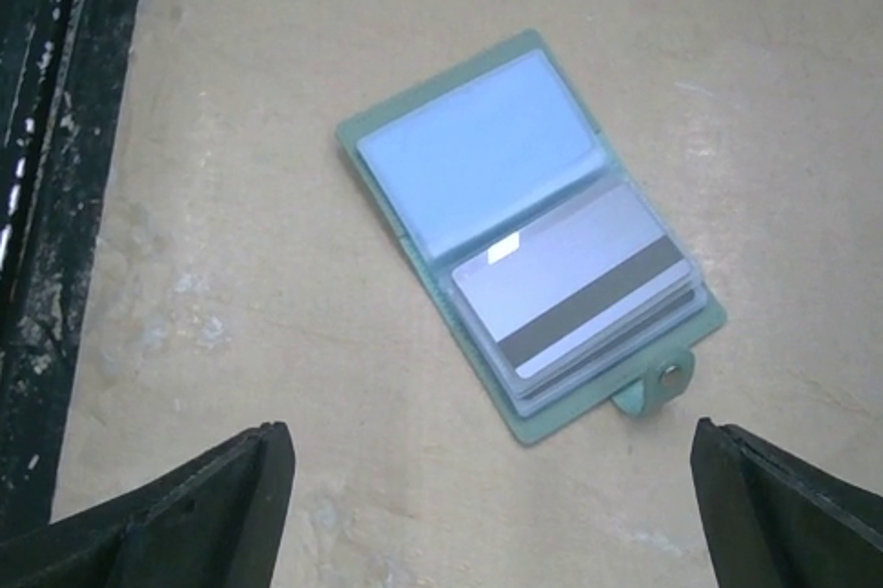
How far does the card holder at (556, 272) sit from the gripper fingertips? Answer in a sentence.
Answer:
Measured from the fingertips, the card holder at (556, 272) is 0.185m away.
